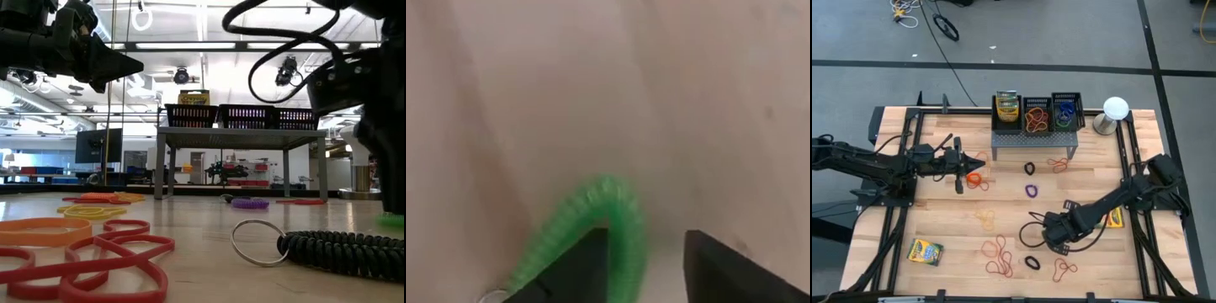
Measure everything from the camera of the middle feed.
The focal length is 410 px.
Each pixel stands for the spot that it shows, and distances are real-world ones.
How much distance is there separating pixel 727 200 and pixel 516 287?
0.062 m

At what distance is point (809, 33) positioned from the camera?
105mm

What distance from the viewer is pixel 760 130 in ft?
0.356

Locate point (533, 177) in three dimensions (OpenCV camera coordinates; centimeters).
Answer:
(-1.9, 0.7, 10.8)

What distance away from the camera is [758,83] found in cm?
10.7

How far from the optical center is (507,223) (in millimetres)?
110

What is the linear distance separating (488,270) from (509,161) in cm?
3.1

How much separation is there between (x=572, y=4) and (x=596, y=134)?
3.2cm

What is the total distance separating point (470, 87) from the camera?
105 mm

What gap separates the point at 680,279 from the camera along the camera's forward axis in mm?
114

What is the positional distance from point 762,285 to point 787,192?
1.89 inches

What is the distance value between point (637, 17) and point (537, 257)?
6.7 cm

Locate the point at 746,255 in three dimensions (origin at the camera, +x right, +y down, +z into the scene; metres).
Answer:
(0.039, 0.029, 0.114)

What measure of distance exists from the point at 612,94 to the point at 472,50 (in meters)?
0.036

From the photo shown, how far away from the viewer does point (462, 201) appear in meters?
0.109

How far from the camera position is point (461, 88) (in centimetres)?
10.5

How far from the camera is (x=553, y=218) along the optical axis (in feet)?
0.360

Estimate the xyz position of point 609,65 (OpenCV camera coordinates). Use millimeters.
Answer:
(0, -21, 105)
